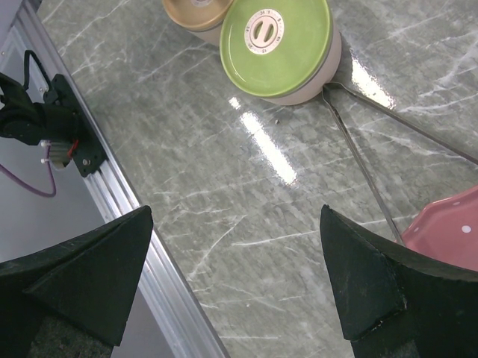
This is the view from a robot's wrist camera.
Input: Please tell me the depth of the pink plate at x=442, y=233 as seen from the camera. (Unit: inches) Answer in JSON.
Output: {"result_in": 11}
Input: How much reach is still needed along the approach axis to get level with the green lid? (Unit: inches) Answer in JSON.
Output: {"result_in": 8}
Input: What lateral offset do the fingertips have to make up to be aligned with the pink plate? (Unit: inches) Answer in JSON. Positive means right.
Output: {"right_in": 8}
